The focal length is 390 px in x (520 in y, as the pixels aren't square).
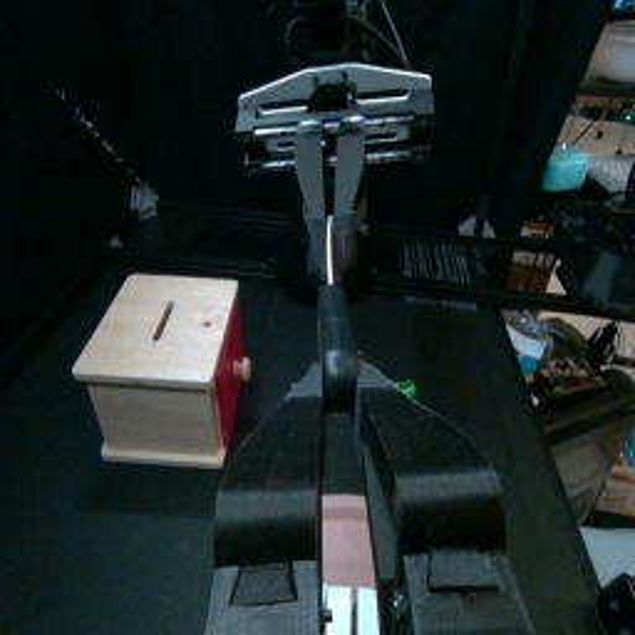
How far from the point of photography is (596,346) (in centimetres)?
95.3

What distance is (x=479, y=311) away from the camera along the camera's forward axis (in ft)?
2.174

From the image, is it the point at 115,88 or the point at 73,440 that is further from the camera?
the point at 115,88

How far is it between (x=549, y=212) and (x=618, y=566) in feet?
1.844

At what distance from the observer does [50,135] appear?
1.868 feet

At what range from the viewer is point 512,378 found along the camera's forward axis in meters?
0.562

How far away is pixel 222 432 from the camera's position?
443 millimetres

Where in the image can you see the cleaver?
(331, 236)

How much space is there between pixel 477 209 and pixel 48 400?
0.797m

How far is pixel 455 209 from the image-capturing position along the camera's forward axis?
0.828 m

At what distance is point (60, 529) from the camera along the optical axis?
39.6 cm

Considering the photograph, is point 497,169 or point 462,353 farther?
point 497,169

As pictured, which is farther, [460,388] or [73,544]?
[460,388]

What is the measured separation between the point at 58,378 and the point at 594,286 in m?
0.868

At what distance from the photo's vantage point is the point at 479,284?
70.8cm

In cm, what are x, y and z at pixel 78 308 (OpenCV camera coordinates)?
(-39.2, -1.4, 62.7)

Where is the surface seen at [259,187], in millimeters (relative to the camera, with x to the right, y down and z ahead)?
(-125, -209, 812)

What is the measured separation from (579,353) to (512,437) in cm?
58.4
